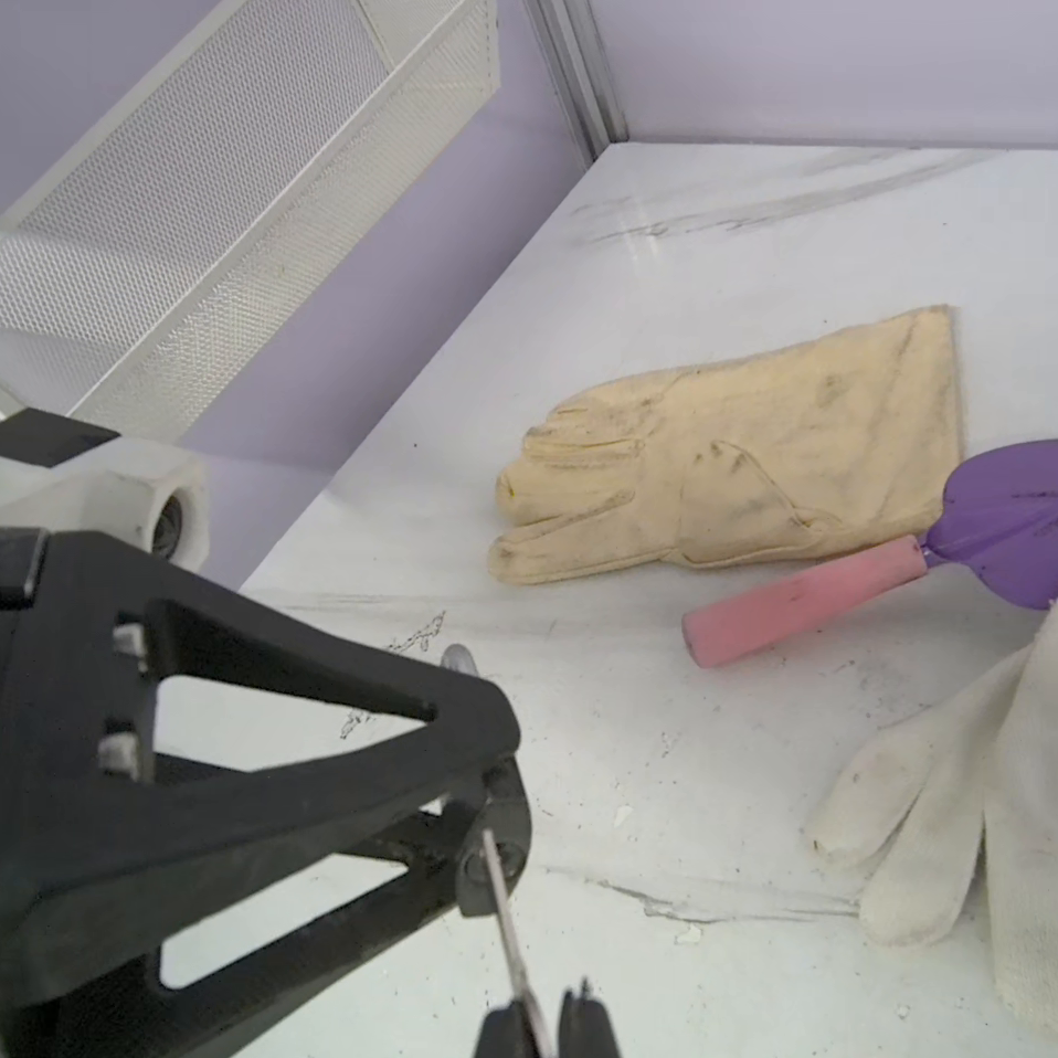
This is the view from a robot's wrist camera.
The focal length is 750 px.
Prompt: Is it untrue that the yellow glove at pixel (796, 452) is not left of the purple trowel?
1: yes
2: no
Response: 1

Prompt: If the purple trowel's image x-coordinate (increasing rightward) were mistakenly reported using the yellow glove's, would the value be too small or too large?
1: too large
2: too small
Response: 2

